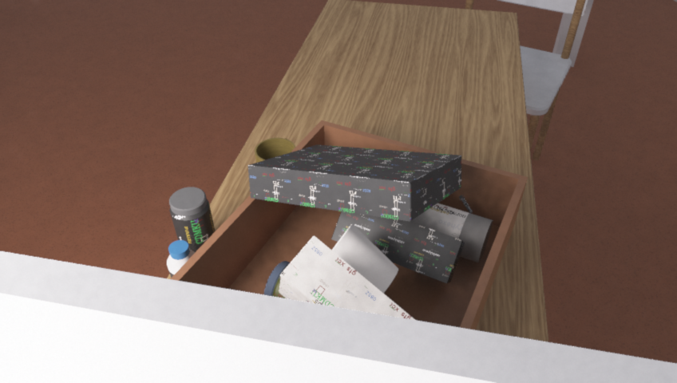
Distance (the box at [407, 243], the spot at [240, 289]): 28.4 centimeters
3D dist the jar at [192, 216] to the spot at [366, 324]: 70.7 centimeters
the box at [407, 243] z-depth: 85.4 centimeters
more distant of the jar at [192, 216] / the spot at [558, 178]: The spot at [558, 178]
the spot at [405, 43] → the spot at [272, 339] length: 149.1 centimeters
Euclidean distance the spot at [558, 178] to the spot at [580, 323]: 70.9 centimeters
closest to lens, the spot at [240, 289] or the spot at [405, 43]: The spot at [240, 289]
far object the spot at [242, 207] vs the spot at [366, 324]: The spot at [242, 207]
